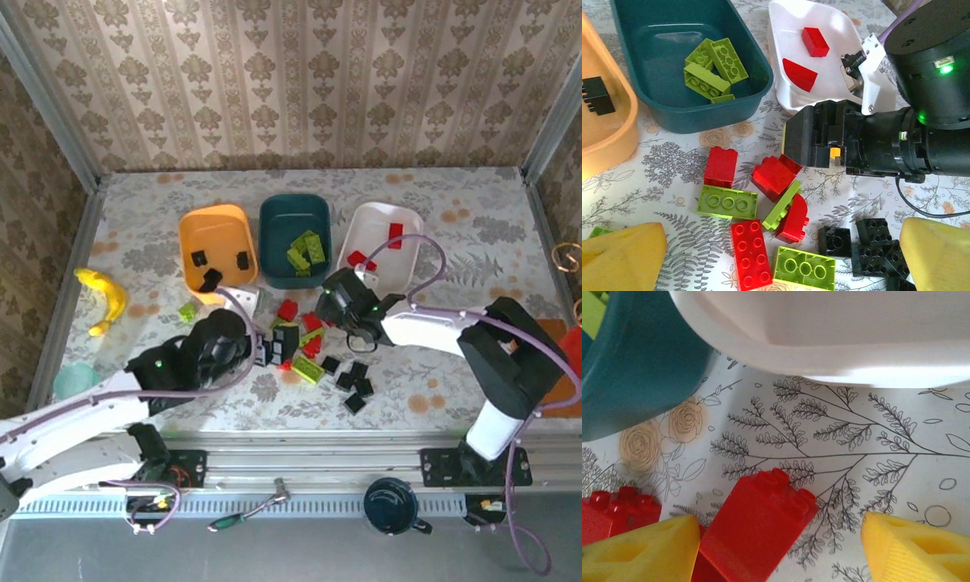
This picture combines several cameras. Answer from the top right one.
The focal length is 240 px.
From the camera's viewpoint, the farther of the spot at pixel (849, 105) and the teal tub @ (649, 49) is the teal tub @ (649, 49).
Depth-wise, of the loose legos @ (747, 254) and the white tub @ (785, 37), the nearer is the loose legos.
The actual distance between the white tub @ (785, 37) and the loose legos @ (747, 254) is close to 15.6 inches.
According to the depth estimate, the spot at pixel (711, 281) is 9.1 inches from the camera.
